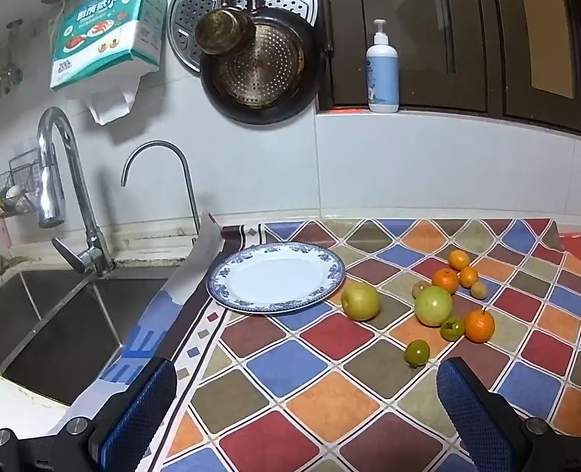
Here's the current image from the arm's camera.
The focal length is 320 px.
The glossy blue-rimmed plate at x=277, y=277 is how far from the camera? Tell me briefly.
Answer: The distance from the camera to the glossy blue-rimmed plate at x=277, y=277 is 50.4 centimetres.
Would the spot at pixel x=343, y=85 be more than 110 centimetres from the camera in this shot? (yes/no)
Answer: no
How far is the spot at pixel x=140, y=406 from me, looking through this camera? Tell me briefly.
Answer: The camera sees the spot at pixel x=140, y=406 at a depth of 7.5 centimetres.
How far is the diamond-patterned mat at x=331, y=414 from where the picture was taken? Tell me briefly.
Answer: Measured from the camera, the diamond-patterned mat at x=331, y=414 is 25.9 centimetres away.
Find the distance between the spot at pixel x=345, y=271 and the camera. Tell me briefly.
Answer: Measured from the camera, the spot at pixel x=345, y=271 is 48.3 centimetres away.
